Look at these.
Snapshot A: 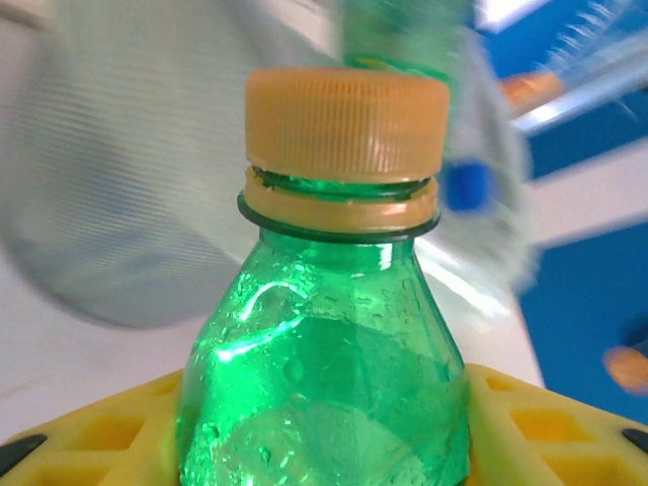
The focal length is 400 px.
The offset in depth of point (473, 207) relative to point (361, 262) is 14.8 cm.
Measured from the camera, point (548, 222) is 71.0 cm away.
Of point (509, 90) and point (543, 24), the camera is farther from point (509, 90).
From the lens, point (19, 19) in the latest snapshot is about 33.9 cm away.
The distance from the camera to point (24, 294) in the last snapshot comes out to 27.6 cm.
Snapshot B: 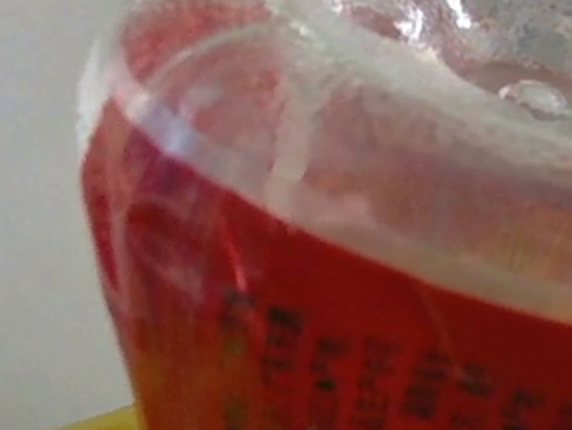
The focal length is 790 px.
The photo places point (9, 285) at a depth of 25.2 cm.
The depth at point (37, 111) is 21.7 cm.
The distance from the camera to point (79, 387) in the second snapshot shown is 26.1 cm.
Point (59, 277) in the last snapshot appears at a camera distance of 24.2 cm.
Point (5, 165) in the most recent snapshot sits 23.1 cm from the camera.
